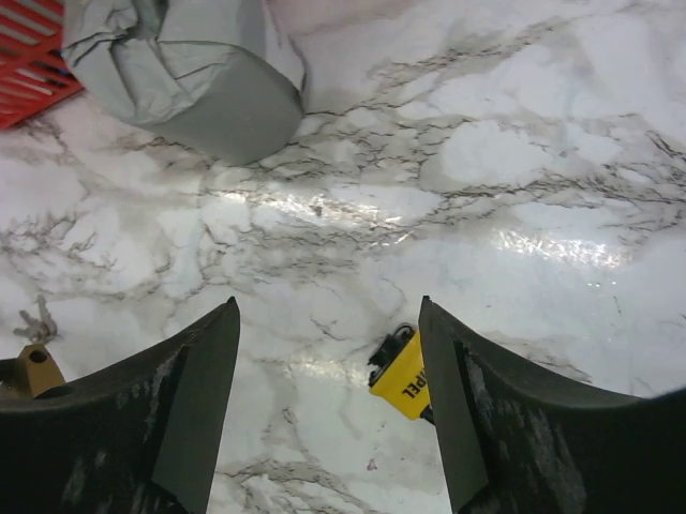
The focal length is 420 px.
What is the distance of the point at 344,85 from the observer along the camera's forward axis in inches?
11.85

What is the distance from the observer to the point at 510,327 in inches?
10.65

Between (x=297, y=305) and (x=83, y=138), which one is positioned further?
(x=83, y=138)

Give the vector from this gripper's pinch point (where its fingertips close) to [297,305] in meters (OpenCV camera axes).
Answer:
(-0.029, 0.014, 0.159)

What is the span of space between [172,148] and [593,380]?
1.133 ft

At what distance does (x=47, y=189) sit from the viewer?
0.370m

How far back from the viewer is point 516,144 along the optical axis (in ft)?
0.890

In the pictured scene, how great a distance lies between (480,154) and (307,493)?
26.8cm

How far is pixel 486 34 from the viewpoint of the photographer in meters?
0.277

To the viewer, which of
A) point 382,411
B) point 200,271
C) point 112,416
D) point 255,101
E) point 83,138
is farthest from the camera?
point 83,138

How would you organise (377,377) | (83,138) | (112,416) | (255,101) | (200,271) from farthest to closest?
(83,138) > (200,271) > (377,377) > (255,101) > (112,416)

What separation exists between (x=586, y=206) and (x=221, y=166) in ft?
0.847

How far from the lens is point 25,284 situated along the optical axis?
1.230 ft

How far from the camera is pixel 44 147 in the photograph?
37.1cm

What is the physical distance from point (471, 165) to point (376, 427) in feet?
0.624

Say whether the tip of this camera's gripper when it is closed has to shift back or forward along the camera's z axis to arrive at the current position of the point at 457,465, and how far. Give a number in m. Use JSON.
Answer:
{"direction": "back", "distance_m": 0.047}

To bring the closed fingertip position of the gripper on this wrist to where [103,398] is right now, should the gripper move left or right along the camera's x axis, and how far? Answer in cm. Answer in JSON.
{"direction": "left", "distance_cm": 3.5}

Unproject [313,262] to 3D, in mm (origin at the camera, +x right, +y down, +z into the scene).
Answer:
(-23, 3, 305)

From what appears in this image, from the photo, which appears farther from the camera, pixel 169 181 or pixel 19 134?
pixel 19 134

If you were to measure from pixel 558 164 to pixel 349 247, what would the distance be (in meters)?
0.146

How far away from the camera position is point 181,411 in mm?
96

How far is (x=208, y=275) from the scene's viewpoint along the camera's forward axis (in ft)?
1.073

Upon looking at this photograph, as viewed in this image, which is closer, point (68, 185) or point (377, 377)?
point (377, 377)

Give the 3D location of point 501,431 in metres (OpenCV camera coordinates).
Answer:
(0.027, 0.030, 0.072)

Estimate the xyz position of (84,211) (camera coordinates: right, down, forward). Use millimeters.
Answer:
(-225, -41, 359)

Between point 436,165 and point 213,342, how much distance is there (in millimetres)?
210

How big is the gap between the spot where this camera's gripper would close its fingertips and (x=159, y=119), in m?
0.141
